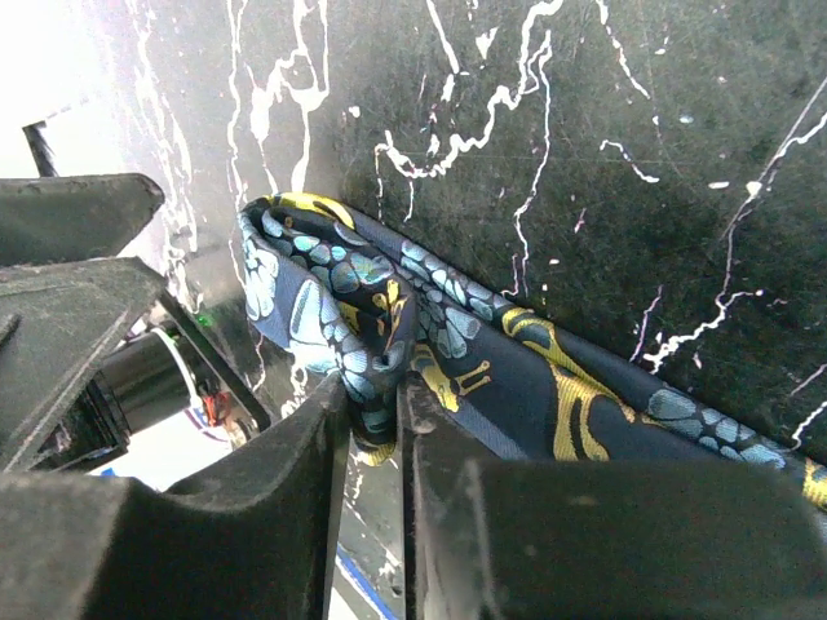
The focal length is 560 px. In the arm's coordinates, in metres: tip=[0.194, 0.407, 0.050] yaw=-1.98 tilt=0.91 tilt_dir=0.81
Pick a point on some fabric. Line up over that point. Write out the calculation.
Fabric: at (359, 302)
Spot straight below the gripper: (424, 352)
Error right in the image ≈ -0.015 m
Error up in the image ≈ 0.014 m
Image right, in the arm's axes = (cos(yaw), sin(yaw)) = (cos(-1.98), sin(-1.98)) = (-0.398, -0.917)
Image up, in the arm's axes = (-sin(yaw), cos(yaw)) = (0.917, -0.398)
Move = error right × image right + error up × image up = -0.015 × (-0.398, -0.917) + 0.014 × (0.917, -0.398) = (0.019, 0.008) m
Goal = tip + move = (0.194, 0.407) + (0.019, 0.008) = (0.213, 0.415) m
Length of the move = √(0.019² + 0.008²) = 0.021 m
Lined up already (within 0.02 m)? 0.021 ≥ 0.02, so no
